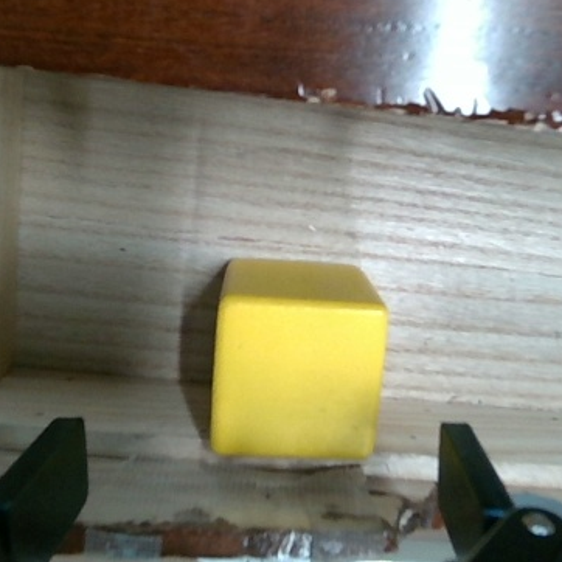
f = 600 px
[INFO] finger alignment to the matte yellow block located at column 301, row 325: right: 0.4 inches, then up: 1.1 inches
[INFO] remaining stroke from fingertips to the matte yellow block located at column 301, row 325: 0.4 inches
